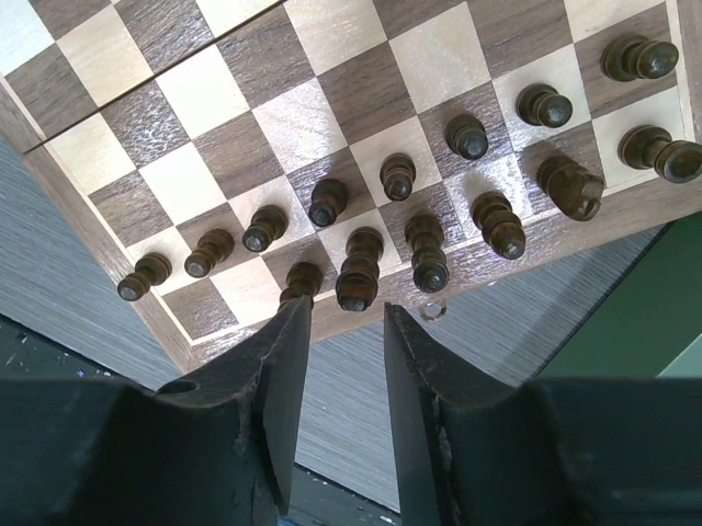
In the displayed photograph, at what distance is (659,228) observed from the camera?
20.5 cm

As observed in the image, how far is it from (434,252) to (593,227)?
0.258ft

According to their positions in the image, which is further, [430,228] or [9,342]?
[9,342]

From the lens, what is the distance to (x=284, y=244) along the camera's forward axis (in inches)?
7.94

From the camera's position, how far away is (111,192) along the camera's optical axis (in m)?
0.20

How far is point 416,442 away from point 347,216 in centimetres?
13.1

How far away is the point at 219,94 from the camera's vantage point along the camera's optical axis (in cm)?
17.4

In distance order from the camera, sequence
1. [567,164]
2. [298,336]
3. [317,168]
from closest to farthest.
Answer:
[298,336] → [567,164] → [317,168]

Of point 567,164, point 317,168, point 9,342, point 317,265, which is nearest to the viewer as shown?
point 567,164

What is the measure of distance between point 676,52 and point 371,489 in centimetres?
30.3

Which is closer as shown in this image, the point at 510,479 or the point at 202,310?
the point at 510,479

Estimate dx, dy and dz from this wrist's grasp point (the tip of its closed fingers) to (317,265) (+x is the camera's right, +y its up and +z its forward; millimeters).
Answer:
(-14, 16, 56)

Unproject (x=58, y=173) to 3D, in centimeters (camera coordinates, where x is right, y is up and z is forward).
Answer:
(-13.6, 4.1, 19.6)

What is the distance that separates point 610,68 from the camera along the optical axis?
0.504 feet

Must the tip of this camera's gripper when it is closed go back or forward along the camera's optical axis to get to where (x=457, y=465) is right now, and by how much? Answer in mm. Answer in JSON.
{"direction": "back", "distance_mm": 93}

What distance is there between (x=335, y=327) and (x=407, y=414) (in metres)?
0.14

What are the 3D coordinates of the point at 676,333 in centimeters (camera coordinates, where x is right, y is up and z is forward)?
(13.1, -2.9, 17.2)

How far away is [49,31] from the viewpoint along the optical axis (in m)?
0.17

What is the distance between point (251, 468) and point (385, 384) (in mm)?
206

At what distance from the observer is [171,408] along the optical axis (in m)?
0.04

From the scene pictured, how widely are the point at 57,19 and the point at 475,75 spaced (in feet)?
0.54

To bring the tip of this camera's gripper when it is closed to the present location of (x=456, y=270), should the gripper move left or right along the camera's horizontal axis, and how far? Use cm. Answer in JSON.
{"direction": "right", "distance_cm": 5.1}

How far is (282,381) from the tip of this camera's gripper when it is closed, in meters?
0.06

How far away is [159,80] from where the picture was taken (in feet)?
0.57

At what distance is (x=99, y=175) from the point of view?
0.20 m

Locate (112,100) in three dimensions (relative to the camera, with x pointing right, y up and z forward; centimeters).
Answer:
(-10.1, 6.8, 17.9)
